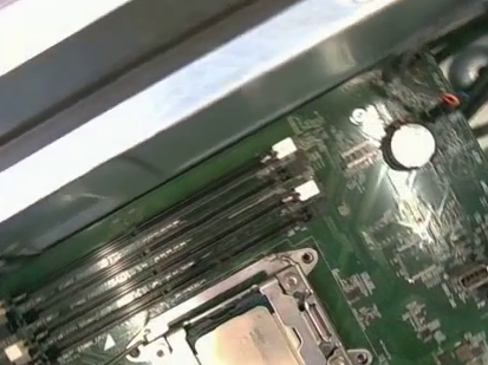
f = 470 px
### If only the right half of the picture were kept, would the round silver coin battery at <408, 144> be cropped out?
no

### Does the round silver coin battery at <408, 144> fall inside the left half of the frame?
no

